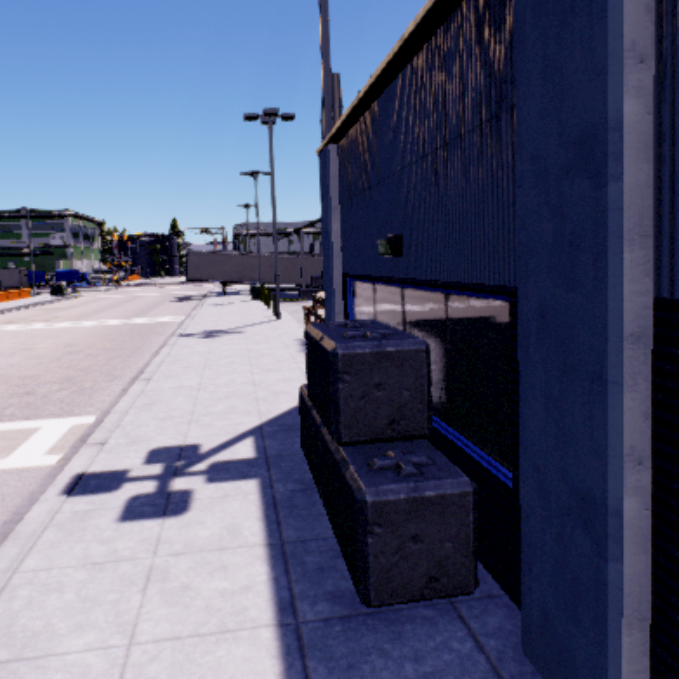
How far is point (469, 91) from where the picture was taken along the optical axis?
4664 millimetres

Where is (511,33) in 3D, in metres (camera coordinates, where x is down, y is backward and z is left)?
(-2.22, -3.94, -1.24)

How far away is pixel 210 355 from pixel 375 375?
497 inches

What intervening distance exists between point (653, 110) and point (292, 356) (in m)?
14.1

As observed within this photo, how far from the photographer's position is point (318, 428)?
252 inches

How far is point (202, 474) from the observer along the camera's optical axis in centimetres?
748

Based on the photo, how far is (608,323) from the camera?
2.88 m

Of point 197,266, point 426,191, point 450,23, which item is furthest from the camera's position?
point 197,266

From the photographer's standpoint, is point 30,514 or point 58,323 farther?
point 58,323

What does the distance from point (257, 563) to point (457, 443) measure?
7.24ft

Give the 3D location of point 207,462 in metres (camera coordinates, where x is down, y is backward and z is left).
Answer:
(1.72, -7.92, 1.88)

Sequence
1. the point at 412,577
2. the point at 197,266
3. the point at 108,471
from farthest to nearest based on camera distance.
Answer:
the point at 197,266 > the point at 108,471 > the point at 412,577

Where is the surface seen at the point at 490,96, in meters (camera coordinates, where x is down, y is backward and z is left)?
(-1.93, -4.32, -1.18)

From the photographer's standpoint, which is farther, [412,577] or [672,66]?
[412,577]

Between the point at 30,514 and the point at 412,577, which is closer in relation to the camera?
the point at 412,577

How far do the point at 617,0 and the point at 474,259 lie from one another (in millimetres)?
2391

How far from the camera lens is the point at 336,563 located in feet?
17.3

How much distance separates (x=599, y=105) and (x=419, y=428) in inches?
135

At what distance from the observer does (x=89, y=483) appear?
728cm

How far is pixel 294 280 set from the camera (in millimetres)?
51730

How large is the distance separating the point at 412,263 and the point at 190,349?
43.8 feet

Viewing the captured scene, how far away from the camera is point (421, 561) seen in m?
4.57

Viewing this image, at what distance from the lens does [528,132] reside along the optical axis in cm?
344
